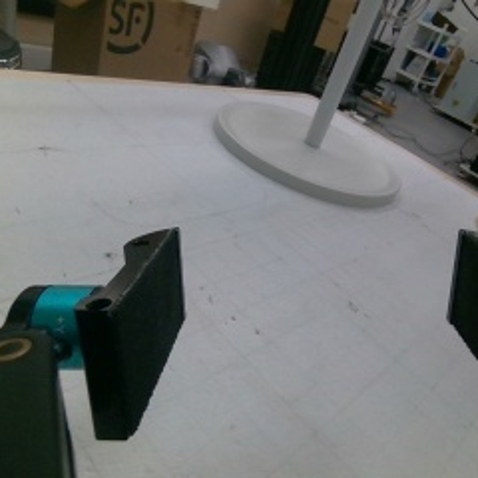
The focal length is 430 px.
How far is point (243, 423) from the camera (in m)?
0.177
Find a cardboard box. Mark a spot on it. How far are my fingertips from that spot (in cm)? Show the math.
Where the fingertips would meet: pixel (314, 267), depth ≈ 11.4 cm
Cardboard box: pixel (126, 38), depth ≈ 165.3 cm
Forward = object depth − fingertip depth = 165.3 − 11.4 = 153.9 cm
Right of the fingertips ≈ -58.9 cm
Down from the fingertips ≈ -77.5 cm
Straight-line distance = √(forward² + right² + down²) = √(153.9² + (-58.9)² + (-77.5)²) = 182.1 cm
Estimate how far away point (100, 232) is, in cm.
24.4
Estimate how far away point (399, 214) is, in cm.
42.5
